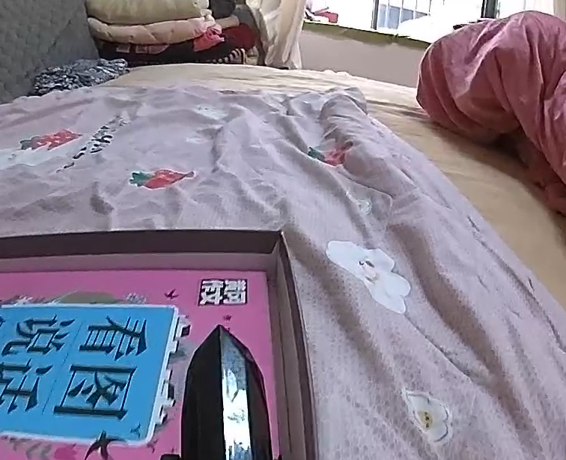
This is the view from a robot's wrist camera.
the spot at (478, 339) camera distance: 28 cm
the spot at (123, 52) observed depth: 178 cm
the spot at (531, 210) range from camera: 60 cm
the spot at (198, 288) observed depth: 31 cm
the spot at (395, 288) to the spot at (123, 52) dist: 180 cm
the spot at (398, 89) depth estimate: 151 cm
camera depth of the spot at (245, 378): 12 cm
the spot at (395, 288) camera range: 35 cm
